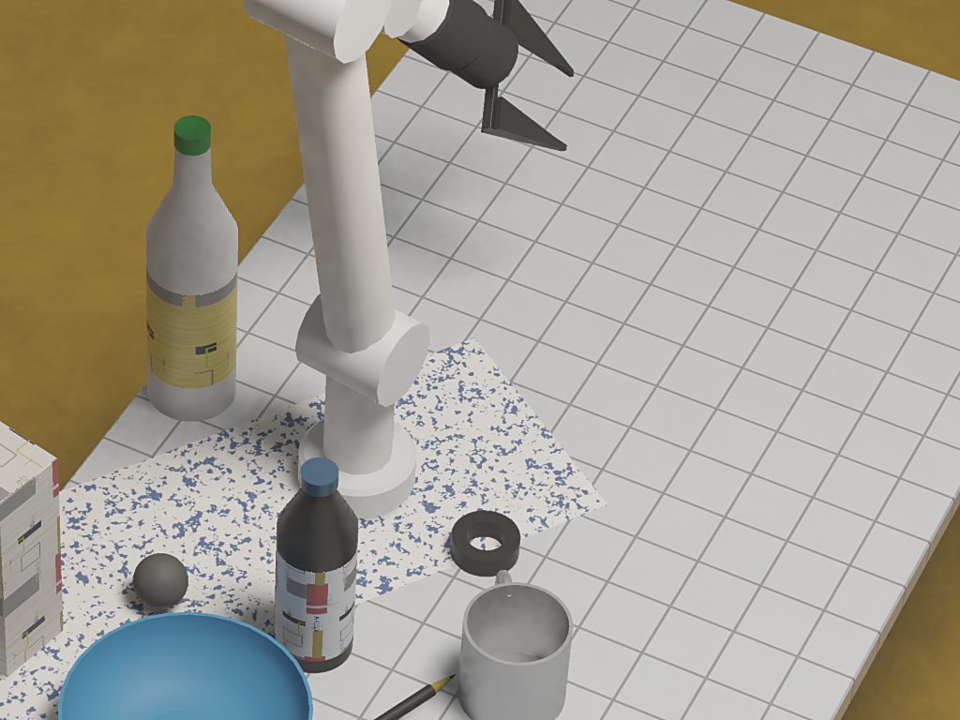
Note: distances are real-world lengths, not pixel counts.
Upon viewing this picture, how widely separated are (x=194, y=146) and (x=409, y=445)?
326 millimetres

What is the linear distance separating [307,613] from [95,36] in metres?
1.711

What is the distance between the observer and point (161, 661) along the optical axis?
312.9 centimetres

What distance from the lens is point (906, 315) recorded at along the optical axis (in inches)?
137.24

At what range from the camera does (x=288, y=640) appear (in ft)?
10.294

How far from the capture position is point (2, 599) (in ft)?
10.069

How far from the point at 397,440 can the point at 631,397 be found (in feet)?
0.743

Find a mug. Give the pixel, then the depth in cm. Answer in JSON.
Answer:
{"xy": [515, 652], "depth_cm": 317.7}

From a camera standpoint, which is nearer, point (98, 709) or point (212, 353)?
point (98, 709)

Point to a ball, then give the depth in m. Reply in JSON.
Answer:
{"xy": [160, 580], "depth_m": 3.163}

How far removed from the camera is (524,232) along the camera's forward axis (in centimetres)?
353.5

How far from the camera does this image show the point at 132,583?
3.213 meters

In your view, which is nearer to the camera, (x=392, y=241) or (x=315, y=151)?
(x=315, y=151)

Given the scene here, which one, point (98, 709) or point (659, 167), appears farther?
point (659, 167)

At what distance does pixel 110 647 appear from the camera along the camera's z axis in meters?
3.107

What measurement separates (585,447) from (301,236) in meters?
0.352

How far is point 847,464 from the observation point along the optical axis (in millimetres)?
3352

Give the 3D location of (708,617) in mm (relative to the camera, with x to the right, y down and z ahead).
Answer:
(187, 211, 3221)

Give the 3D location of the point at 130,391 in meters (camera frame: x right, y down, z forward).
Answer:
(-0.379, 0.034, 4.266)
